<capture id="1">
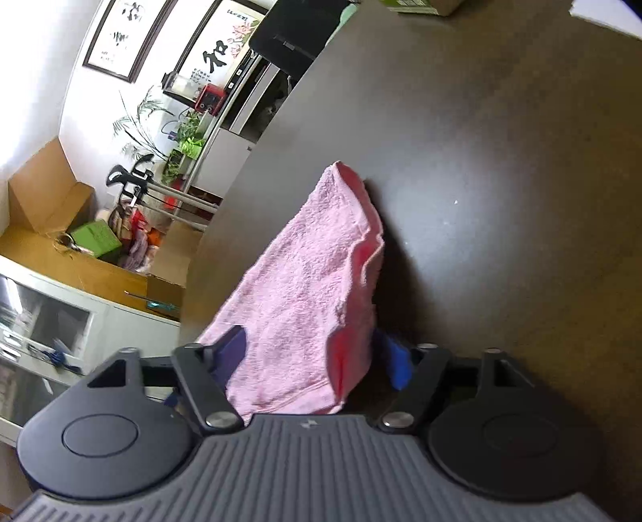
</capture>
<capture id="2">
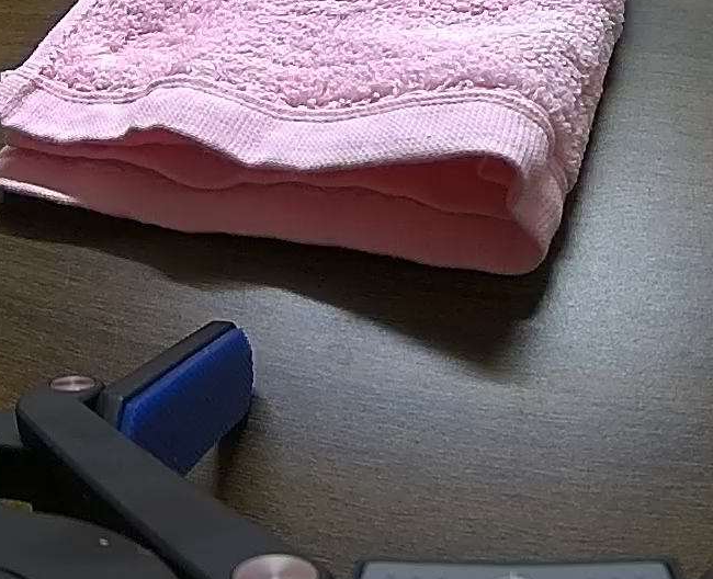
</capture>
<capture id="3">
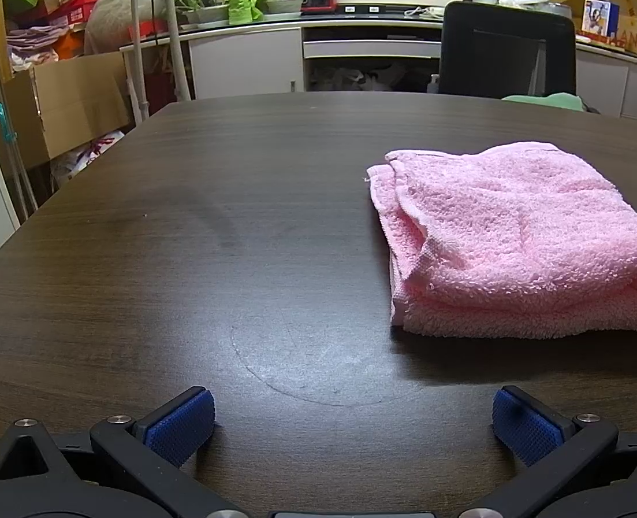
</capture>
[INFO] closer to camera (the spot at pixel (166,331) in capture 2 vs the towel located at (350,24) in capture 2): The spot at pixel (166,331) in capture 2
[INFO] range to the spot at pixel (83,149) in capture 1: 177.1 centimetres
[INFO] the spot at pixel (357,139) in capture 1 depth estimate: 25.5 centimetres
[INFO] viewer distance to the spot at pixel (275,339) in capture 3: 18.7 centimetres
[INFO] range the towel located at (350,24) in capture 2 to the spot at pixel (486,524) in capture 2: 13.2 centimetres
